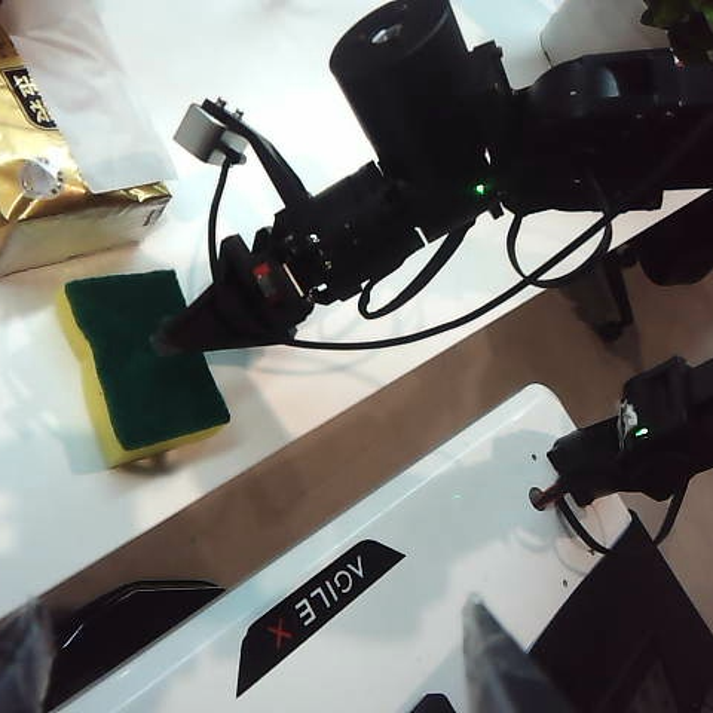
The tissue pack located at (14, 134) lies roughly 13.4 in from the fingertips.
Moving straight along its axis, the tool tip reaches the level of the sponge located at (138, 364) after 10.6 in.
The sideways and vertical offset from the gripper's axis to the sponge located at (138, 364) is 3.8 in left and 4.4 in down.
